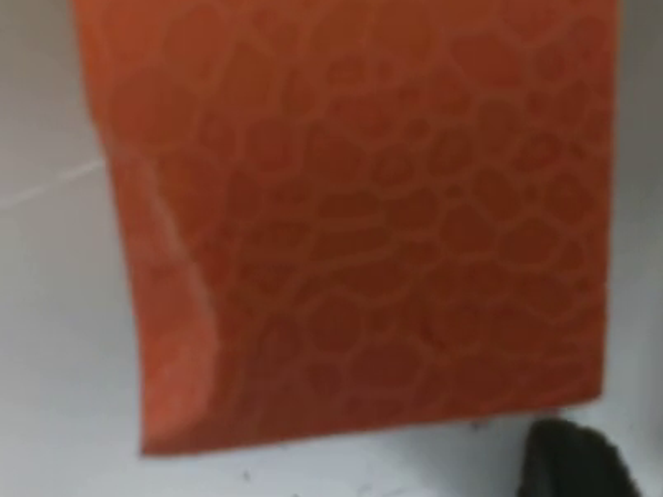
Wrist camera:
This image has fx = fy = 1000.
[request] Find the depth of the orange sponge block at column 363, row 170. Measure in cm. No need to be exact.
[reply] Around 8 cm.
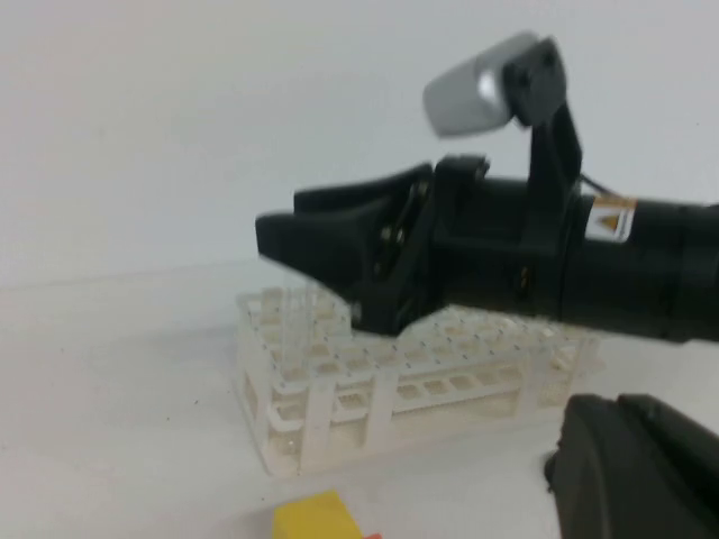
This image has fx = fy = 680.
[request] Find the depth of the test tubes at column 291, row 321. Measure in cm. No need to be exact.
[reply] Around 44 cm.
